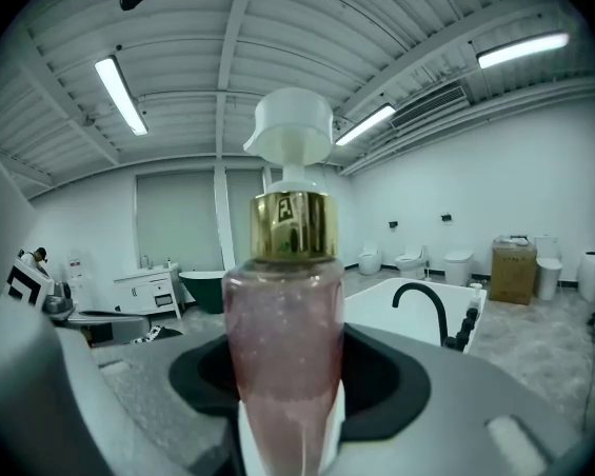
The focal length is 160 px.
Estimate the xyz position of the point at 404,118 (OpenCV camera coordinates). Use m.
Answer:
(1.701, -1.935, 1.947)

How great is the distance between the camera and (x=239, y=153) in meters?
2.78

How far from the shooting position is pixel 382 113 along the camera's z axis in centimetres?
174.0

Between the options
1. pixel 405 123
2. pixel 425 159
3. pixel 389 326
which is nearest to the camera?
pixel 389 326

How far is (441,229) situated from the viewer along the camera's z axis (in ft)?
7.63

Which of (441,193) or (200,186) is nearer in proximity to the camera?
(441,193)

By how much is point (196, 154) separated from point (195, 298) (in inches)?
98.73

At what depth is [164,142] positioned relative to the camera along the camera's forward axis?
6.831 ft

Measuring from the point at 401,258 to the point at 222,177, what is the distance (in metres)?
3.69

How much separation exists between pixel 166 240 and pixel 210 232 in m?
0.84

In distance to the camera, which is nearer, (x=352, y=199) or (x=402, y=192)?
(x=402, y=192)

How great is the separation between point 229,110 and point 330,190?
2.78m

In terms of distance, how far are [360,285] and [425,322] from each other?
1.93 meters

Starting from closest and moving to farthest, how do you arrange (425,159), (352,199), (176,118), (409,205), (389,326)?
(389,326)
(176,118)
(425,159)
(409,205)
(352,199)

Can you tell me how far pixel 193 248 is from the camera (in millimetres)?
2703

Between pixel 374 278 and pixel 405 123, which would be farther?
pixel 374 278

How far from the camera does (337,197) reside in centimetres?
396.2

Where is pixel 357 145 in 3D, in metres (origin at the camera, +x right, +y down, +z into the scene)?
(1.342, -2.089, 3.229)

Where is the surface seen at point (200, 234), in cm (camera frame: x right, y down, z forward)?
(-183.9, -8.4, 278.0)

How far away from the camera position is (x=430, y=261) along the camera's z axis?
8.337 ft

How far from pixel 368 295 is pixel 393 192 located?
299.5 centimetres

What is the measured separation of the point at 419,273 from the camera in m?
2.41

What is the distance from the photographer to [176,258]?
255.3 cm
